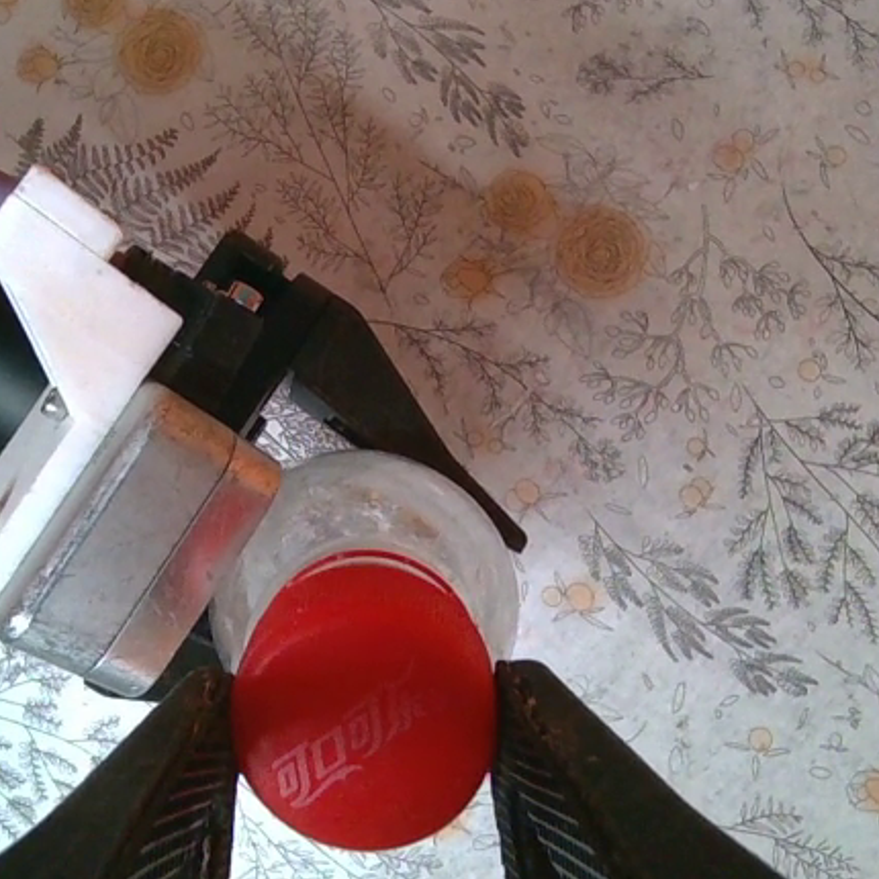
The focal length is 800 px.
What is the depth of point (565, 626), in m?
0.323
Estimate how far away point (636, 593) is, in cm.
32.1
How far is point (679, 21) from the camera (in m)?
0.334
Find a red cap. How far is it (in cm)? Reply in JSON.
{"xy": [366, 685], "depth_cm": 8.7}
